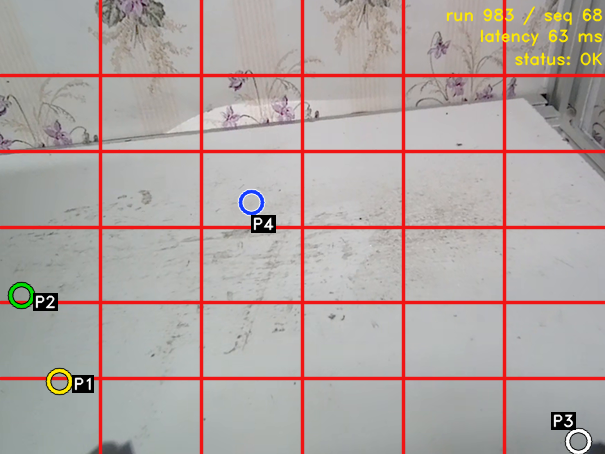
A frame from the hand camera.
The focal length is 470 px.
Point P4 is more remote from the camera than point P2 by 4.8 centimeters.
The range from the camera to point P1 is 25.8 centimeters.
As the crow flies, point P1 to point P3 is 25.2 centimeters.
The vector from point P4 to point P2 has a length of 15.5 centimeters.
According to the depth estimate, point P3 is 19.6 centimeters from the camera.
